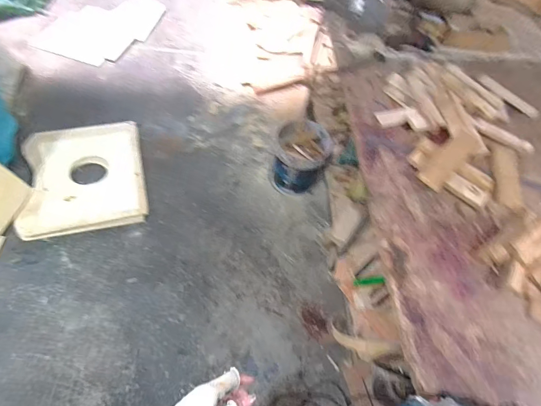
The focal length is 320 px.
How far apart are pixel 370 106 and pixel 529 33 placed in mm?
1166

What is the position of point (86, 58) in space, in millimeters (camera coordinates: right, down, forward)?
(-1076, -845, 1932)

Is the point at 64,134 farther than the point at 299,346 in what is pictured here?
Yes

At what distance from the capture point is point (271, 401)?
4.050 ft

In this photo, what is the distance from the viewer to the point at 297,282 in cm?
151.4

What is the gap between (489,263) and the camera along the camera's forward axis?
2.622 feet

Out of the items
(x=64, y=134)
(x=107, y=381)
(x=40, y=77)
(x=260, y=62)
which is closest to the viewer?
(x=107, y=381)

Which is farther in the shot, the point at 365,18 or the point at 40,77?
the point at 40,77

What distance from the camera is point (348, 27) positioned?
1329mm

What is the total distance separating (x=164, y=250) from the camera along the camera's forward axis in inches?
59.26

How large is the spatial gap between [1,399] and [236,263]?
3.151 feet

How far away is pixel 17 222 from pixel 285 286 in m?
1.218

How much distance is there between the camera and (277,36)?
2.211 m

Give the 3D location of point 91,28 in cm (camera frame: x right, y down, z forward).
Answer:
(-110.9, -107.9, 204.2)

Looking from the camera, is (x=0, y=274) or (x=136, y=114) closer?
(x=0, y=274)

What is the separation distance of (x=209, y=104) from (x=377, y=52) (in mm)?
1034

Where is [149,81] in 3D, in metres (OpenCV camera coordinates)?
(-0.729, -0.734, 1.985)

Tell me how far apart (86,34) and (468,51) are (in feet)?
6.898

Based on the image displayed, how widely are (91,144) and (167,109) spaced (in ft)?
1.540

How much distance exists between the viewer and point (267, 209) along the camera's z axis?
168.9cm

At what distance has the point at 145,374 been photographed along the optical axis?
4.085 ft

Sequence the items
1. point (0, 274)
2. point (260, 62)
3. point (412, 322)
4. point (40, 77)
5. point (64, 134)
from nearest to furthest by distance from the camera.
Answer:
point (412, 322) → point (0, 274) → point (64, 134) → point (40, 77) → point (260, 62)

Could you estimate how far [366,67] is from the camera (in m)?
1.224
